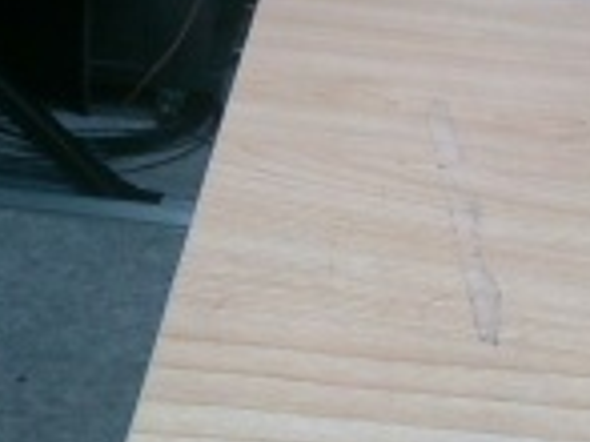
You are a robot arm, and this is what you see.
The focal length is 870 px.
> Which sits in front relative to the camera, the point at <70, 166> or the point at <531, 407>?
the point at <531, 407>
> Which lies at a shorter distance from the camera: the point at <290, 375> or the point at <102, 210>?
the point at <290, 375>
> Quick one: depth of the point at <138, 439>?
roughly 7.3 inches
